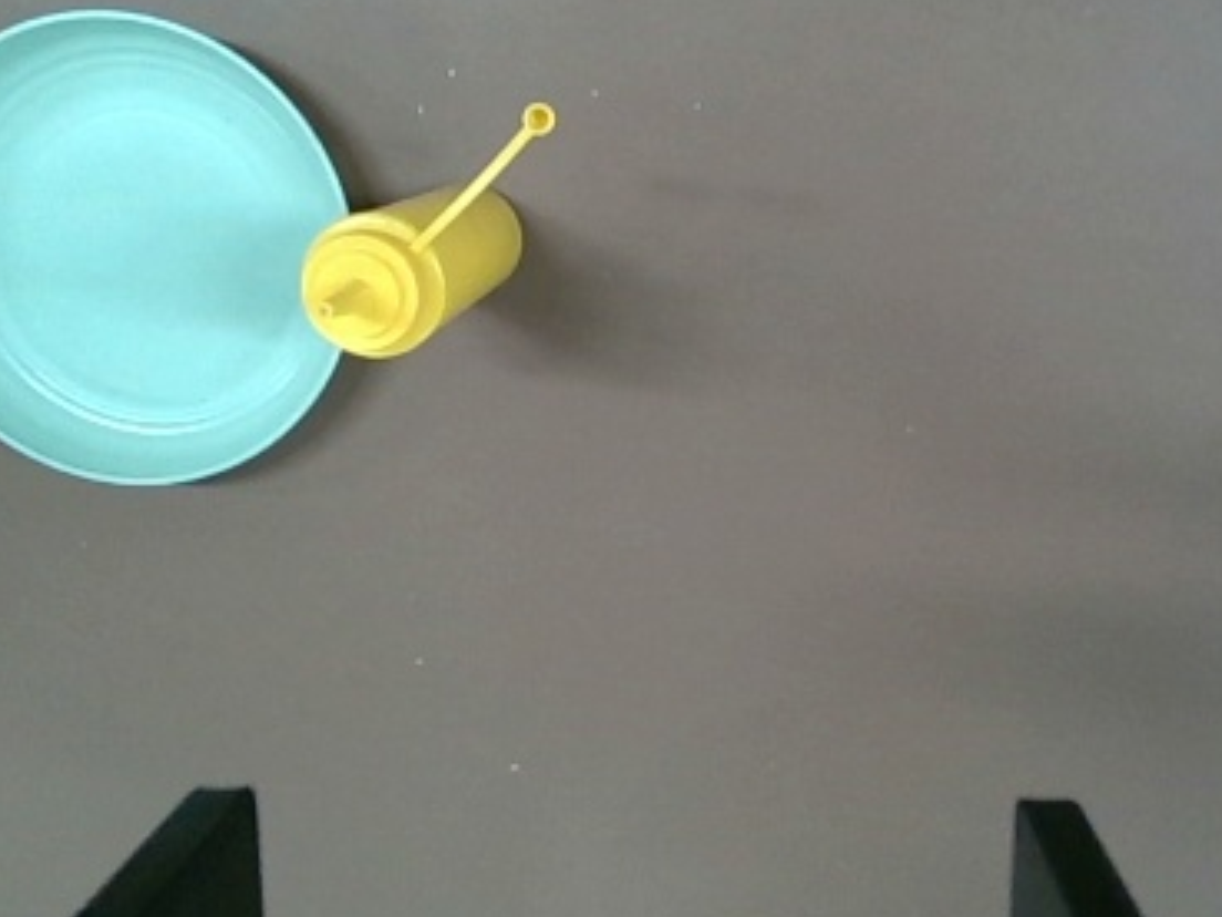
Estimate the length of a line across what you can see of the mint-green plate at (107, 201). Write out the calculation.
Real span ≈ 19.6 cm
Edges: (102, 479), (122, 14)
Span in pixels = √((122 - 102)² + (479 - 14)²) = 465 px
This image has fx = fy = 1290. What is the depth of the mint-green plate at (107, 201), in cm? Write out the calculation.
Distance = focal length × real span / span in pixels = 1290 × 19.6 / 465 = 54.4 cm
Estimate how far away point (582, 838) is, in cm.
60.7
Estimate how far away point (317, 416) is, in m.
0.569
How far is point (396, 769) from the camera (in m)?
0.603
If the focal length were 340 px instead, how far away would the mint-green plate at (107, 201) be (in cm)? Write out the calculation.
Distance = focal length × real span / span in pixels = 340 × 19.6 / 465 = 14.3 cm
